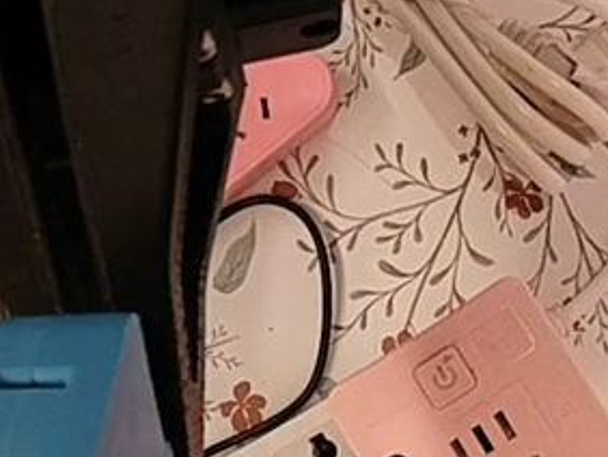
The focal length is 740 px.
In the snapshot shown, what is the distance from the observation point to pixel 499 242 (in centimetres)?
26.9

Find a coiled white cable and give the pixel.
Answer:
(514, 37)

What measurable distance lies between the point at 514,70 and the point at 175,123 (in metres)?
0.20

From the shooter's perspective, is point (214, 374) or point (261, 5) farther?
point (214, 374)

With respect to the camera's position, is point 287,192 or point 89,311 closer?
point 89,311

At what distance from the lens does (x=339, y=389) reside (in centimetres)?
18.6

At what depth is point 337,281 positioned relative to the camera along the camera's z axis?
0.28 meters

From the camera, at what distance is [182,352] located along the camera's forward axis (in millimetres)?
97

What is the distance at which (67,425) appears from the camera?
60mm

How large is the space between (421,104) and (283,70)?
0.189 feet

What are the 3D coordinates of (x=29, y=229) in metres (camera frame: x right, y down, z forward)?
(-0.035, 0.001, 0.089)

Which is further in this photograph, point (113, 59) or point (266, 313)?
point (266, 313)

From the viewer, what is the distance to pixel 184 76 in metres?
0.09

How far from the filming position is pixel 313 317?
0.28 meters

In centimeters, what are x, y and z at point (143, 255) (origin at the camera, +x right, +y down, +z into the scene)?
(-2.0, 0.4, 9.1)

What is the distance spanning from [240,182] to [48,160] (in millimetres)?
168

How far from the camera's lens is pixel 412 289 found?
27.4 centimetres

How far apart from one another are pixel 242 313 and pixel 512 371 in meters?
0.13
